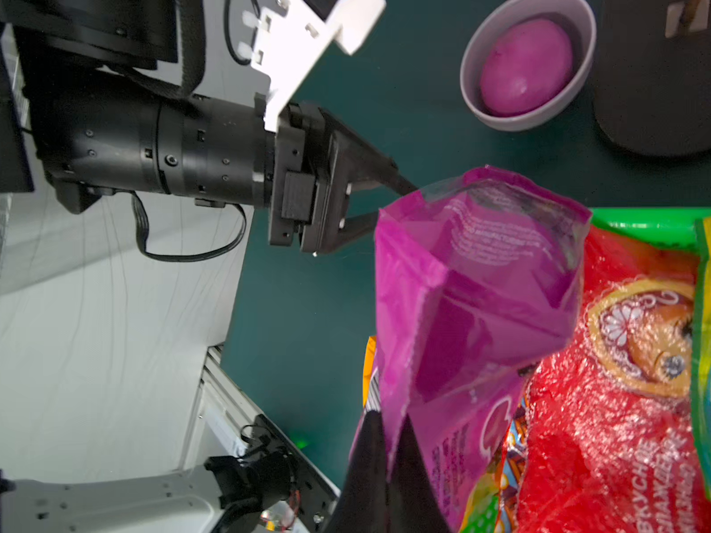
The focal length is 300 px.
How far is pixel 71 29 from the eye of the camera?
12.2 centimetres

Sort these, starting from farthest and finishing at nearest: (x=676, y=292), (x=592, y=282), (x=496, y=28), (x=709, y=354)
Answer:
(x=496, y=28), (x=592, y=282), (x=676, y=292), (x=709, y=354)

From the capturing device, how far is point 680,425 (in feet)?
0.522

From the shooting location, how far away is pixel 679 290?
163 mm

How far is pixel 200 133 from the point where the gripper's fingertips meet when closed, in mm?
156

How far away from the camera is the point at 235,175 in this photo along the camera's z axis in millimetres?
167

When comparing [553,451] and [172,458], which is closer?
[553,451]

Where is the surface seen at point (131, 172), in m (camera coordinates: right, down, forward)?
(-0.109, -0.044, 0.156)

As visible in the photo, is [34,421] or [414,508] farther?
[34,421]

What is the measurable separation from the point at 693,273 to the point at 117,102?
0.322 m

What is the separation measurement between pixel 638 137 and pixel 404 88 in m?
0.287

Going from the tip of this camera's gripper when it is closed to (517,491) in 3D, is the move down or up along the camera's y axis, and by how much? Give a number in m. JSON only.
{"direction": "down", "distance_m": 0.100}

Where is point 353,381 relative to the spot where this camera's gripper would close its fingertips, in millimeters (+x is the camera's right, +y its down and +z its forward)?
(-9, 103, 335)

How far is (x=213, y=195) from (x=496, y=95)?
271 millimetres

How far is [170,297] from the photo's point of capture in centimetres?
59.9

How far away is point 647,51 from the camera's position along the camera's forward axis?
9.67 inches

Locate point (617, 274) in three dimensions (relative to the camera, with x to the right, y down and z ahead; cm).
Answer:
(17.4, 0.5, 18.5)

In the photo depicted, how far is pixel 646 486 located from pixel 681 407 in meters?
0.050

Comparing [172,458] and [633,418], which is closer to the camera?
[633,418]

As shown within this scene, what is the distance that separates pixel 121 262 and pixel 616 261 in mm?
658

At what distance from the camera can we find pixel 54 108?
136 mm

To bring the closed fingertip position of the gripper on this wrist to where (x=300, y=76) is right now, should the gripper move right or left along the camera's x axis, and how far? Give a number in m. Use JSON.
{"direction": "left", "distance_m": 0.036}

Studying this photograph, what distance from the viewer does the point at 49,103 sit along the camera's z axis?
13.5cm

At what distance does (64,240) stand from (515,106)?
0.623 metres

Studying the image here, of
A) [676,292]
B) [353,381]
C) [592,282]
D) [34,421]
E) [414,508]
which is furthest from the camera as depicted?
[34,421]

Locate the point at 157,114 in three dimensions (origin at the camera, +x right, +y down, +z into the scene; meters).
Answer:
(-0.094, -0.068, 0.150)

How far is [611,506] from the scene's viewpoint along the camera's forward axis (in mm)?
178
